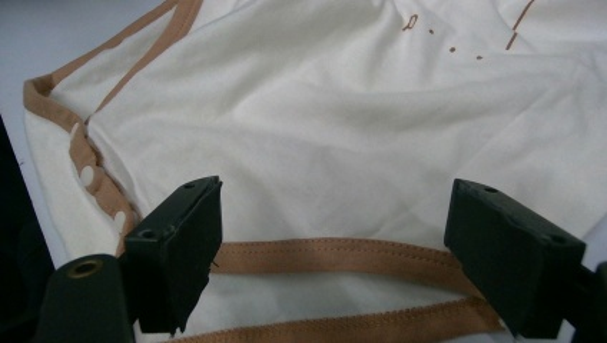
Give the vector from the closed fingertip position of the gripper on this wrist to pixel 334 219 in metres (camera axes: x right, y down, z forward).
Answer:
(0.004, 0.012, 0.011)

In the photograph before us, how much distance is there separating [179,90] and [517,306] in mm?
168

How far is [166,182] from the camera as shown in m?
0.141

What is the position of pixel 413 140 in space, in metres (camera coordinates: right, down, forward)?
(0.048, -0.013, 0.135)

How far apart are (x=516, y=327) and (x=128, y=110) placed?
7.11 inches

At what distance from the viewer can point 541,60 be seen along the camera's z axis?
5.75 inches

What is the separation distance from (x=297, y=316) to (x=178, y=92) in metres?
0.128

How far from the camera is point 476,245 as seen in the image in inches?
3.12

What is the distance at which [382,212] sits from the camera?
0.122m

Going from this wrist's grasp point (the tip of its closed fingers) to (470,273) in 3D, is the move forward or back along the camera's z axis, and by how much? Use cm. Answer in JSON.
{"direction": "back", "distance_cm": 3.2}

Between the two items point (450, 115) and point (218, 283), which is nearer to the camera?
point (218, 283)

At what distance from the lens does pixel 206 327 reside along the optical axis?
0.372ft

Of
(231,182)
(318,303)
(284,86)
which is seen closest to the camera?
(318,303)

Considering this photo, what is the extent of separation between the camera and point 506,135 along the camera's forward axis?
13.1cm

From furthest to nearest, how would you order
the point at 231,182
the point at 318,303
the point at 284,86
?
the point at 284,86, the point at 231,182, the point at 318,303

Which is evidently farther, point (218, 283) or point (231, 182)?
point (231, 182)

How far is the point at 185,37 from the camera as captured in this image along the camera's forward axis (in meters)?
0.175

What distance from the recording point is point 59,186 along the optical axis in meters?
0.152

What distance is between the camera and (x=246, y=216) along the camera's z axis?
130 millimetres

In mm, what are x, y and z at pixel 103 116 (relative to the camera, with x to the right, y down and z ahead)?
(-104, -29, 162)

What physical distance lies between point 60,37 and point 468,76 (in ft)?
0.821

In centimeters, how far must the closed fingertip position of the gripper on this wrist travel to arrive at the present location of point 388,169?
3.3

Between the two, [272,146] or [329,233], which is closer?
[329,233]

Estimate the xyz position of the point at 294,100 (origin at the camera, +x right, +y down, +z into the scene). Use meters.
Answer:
(-0.004, -0.035, 0.154)

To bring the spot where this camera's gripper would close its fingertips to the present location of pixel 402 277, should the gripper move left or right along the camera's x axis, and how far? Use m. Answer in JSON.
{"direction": "right", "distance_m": 0.026}

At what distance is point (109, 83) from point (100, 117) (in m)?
0.028

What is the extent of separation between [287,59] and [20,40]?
0.189m
